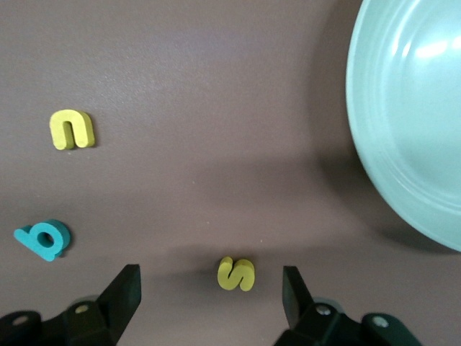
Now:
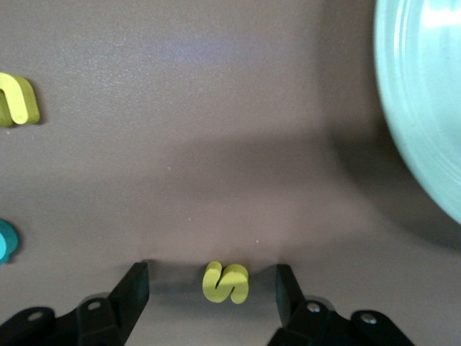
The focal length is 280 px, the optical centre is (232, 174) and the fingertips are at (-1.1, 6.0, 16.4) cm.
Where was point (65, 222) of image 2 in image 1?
[108, 224]
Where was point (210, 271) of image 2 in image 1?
[224, 264]
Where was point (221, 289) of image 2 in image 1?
[232, 279]
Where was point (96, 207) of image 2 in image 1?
[134, 212]
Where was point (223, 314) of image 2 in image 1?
[233, 300]
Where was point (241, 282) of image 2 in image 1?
[248, 274]
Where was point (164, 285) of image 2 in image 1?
[186, 276]
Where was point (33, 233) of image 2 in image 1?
[82, 233]
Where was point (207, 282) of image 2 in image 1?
[221, 273]
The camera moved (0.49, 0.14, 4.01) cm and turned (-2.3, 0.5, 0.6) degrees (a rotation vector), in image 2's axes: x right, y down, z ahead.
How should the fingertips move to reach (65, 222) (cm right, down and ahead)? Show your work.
Match in image 1: (108, 224)
Lens distortion: small
With the camera's turn undone = (108, 224) rotated by (2.3, -0.5, -0.6) degrees = (106, 214)
Shift in x = 106 − 65 = 41 px
Pixels from centre = 106 − 232 = -126 px
Depth = (focal length × move right − pixels from centre × move ahead) / shift = (280 × 0.49 − (-126) × 4.01) / 41 = (137.2 − (-505.26)) / 41 = 642.46 / 41 = 15.7 cm
Right of the camera = (x − centre x) × depth / focal length = (65 − 232) × 15.7 / 280 = -9.4 cm
Down from the camera = (y − centre y) × depth / focal length = (222 − 174) × 15.7 / 280 = 2.7 cm
From the fingertips = (right, down, depth) − fingertips = (-9.4, 2.7, 15.7) − (-1.1, 6.0, 16.4) = (-8.3, -3.3, -0.7) cm
Would closing now pinch that exact spot? no
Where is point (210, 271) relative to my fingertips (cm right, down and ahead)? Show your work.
Match in image 1: (224, 264)
Lens distortion: small
With the camera's turn undone = (224, 264) rotated by (2.3, -0.5, -0.6) degrees = (223, 252)
Shift in y = 252 − 271 = -19 px
Pixels from centre = 252 − 174 = 78 px
Depth = (focal length × move down − pixels from centre × move ahead) / shift = (280 × 0.14 − 78 × 4.01) / (-19) = (39.2 − 312.78) / (-19) = -273.58 / (-19) = 14.4 cm
Right of the camera = (x − centre x) × depth / focal length = (210 − 232) × 14.4 / 280 = -1.1 cm
Down from the camera = (y − centre y) × depth / focal length = (271 − 174) × 14.4 / 280 = 5.0 cm
From the fingertips = (right, down, depth) − fingertips = (-1.1, 5.0, 14.4) − (-1.1, 6.0, 16.4) = (0.0, -1.0, -2.0) cm
Would closing now pinch that exact spot? maybe
